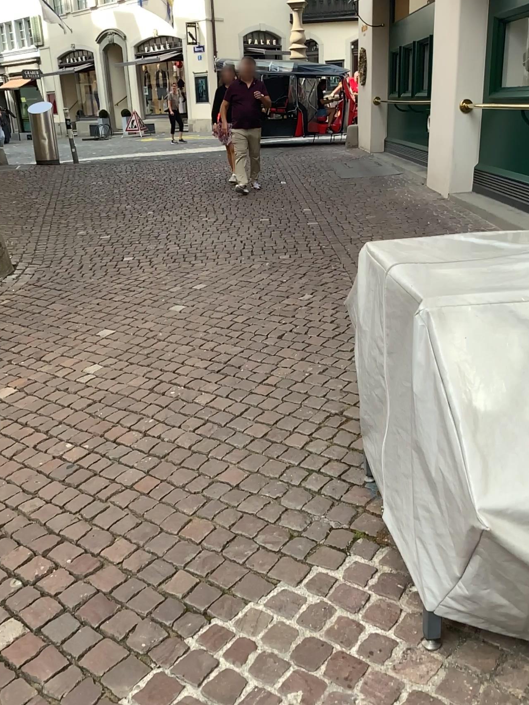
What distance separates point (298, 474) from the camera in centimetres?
253

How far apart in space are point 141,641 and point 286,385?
1.64 m

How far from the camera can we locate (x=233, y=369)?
350cm

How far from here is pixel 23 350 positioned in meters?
4.17

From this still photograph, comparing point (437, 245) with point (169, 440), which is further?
point (169, 440)

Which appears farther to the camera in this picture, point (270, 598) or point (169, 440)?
point (169, 440)

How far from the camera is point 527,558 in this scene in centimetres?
130

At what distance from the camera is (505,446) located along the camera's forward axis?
1320 millimetres

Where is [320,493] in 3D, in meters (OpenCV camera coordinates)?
(0.20, 0.52, 2.41)

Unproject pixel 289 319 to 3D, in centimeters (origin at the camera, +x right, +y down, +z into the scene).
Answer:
(15, -20, 409)

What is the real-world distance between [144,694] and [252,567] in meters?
0.53

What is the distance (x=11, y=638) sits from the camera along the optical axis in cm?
192

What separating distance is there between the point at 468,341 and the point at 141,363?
2.53 metres

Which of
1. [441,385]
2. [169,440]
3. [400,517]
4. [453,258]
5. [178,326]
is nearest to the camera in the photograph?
[441,385]

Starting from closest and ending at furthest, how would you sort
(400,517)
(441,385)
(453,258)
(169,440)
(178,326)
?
(441,385), (453,258), (400,517), (169,440), (178,326)

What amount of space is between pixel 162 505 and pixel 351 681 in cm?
105

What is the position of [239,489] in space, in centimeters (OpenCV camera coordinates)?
(-9, 52, 249)

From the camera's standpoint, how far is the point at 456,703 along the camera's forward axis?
155cm

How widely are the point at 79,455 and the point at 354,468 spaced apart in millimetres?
1203

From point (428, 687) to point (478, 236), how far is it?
1.15m

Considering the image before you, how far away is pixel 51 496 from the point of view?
2599mm

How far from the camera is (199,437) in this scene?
9.47ft
